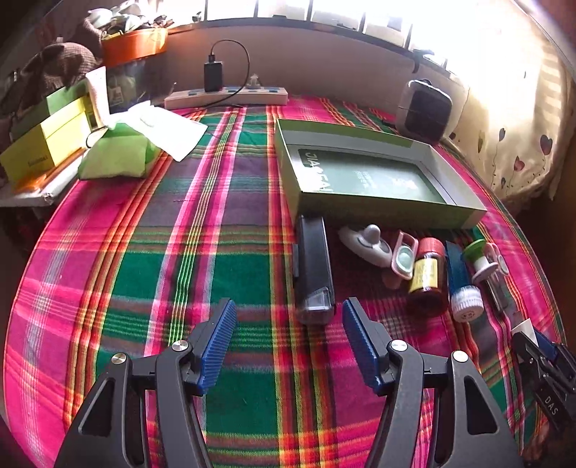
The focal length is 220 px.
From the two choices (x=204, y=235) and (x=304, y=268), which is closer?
(x=304, y=268)

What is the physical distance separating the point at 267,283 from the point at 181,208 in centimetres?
10.1

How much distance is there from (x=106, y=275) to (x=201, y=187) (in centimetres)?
11.6

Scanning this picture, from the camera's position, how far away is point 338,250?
163 mm

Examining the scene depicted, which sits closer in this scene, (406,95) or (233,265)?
(233,265)

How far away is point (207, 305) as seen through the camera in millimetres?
124

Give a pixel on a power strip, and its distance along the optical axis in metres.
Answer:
(258, 97), 0.366 metres

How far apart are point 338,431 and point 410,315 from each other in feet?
0.30

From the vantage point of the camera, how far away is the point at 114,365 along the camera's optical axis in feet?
0.17

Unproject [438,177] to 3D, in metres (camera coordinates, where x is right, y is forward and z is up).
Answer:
(0.226, 0.264, 0.100)

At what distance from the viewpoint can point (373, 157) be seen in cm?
26.8

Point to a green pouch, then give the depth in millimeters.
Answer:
(115, 154), 162 millimeters

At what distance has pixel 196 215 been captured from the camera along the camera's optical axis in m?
0.17

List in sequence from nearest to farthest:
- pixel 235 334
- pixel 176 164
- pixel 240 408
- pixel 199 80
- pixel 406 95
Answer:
pixel 240 408, pixel 235 334, pixel 176 164, pixel 406 95, pixel 199 80

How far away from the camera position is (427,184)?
0.25 metres

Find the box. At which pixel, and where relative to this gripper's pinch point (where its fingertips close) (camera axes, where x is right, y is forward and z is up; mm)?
(364, 176), offset (87, 101, 111)

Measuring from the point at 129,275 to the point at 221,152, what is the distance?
6.55 inches

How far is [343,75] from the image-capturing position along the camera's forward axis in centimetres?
45.2

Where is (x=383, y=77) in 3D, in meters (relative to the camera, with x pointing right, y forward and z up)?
(0.266, 0.440, 0.460)

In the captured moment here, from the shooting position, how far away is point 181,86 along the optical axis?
18.05 inches
